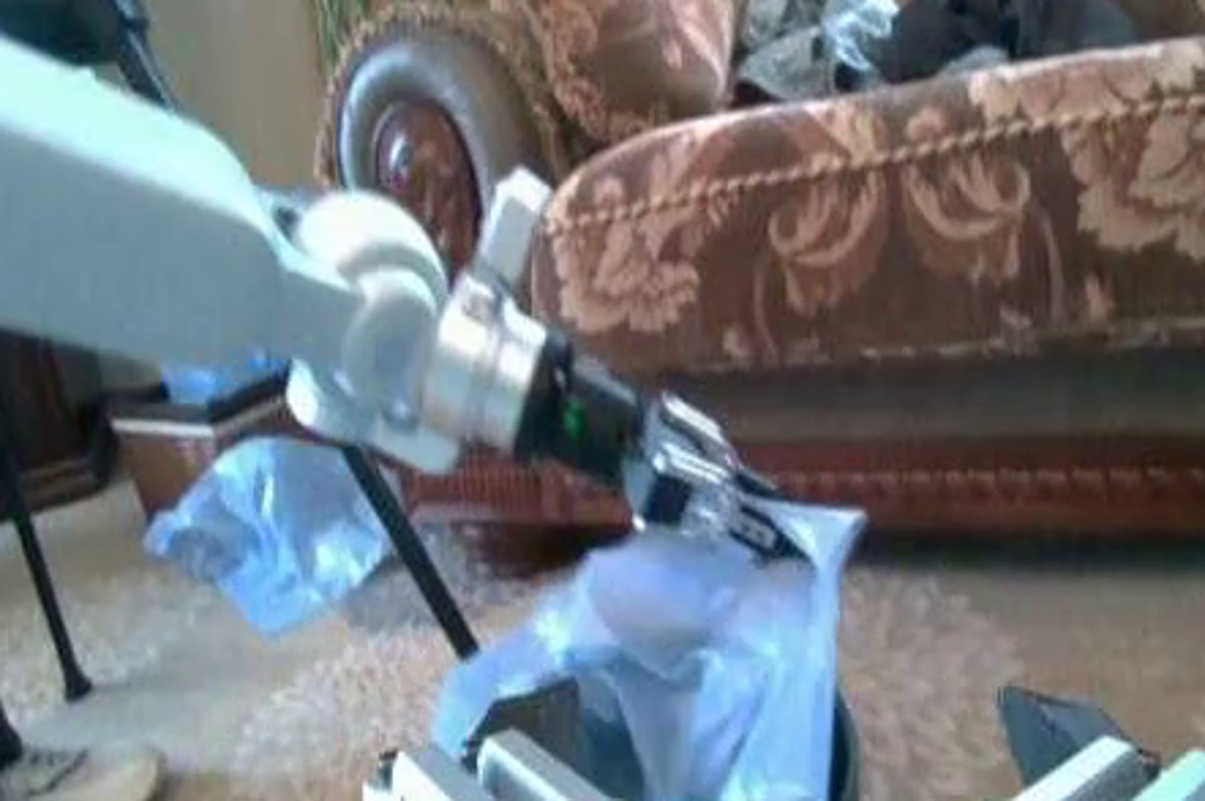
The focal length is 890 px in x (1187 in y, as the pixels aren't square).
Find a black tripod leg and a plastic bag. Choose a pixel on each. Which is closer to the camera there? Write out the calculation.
Black tripod leg: pixel (77, 687), depth ~ 122.7 cm
Plastic bag: pixel (276, 527), depth ~ 146.4 cm
Depths: 122.7 < 146.4
Closer: black tripod leg
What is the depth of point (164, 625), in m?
1.368
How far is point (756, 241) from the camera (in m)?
1.012
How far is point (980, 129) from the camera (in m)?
0.932
